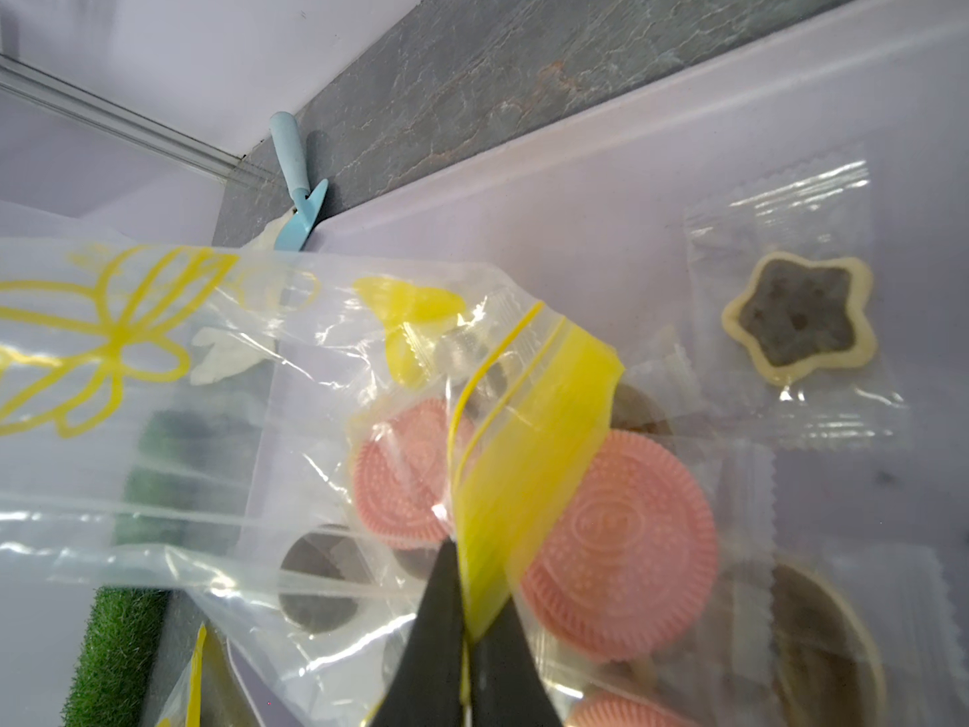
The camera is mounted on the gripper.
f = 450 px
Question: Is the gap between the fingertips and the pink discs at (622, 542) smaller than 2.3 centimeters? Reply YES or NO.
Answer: NO

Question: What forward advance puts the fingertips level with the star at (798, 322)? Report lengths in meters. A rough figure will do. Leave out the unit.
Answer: 0.03

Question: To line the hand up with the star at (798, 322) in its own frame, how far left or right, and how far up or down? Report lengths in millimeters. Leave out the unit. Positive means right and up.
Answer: +80, +39

